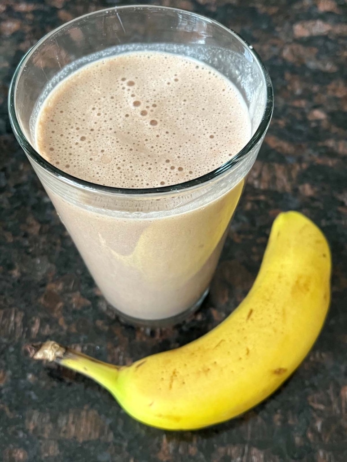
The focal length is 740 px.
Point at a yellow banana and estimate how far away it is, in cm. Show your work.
Location: (230, 345)
Opposite edges: (126, 410), (330, 274)
Size in pixels = √((330 − 126)² + (410 − 274)²) = 245 px
Actual size ≈ 11.7 cm
Distance from the camera = focal length × actual size / size in pixels = 740 × 11.7 / 245 = 35.3 cm
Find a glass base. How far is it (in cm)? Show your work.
Location: (164, 320)
Opposite edges: (123, 322), (199, 306)
Size in pixels = √((199 − 123)² + (322 − 306)²) = 78 px
Actual size ≈ 4.3 cm
Distance from the camera = focal length × actual size / size in pixels = 740 × 4.3 / 78 = 40.8 cm
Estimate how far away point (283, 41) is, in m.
0.532
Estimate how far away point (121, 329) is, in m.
0.405
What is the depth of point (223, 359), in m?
0.344
